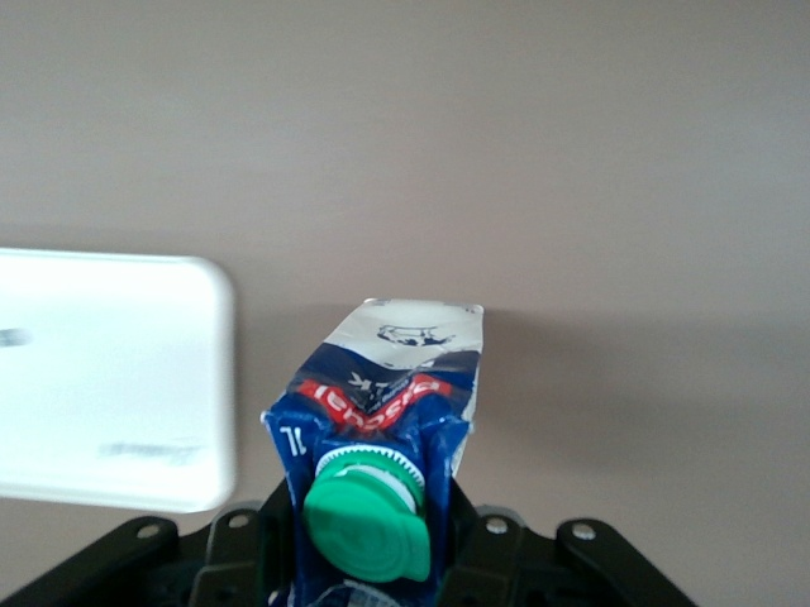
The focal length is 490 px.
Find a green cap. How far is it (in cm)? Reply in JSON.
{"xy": [363, 502], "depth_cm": 11.4}
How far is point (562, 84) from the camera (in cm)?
35.3
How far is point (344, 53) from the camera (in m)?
0.36
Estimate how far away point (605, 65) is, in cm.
34.9
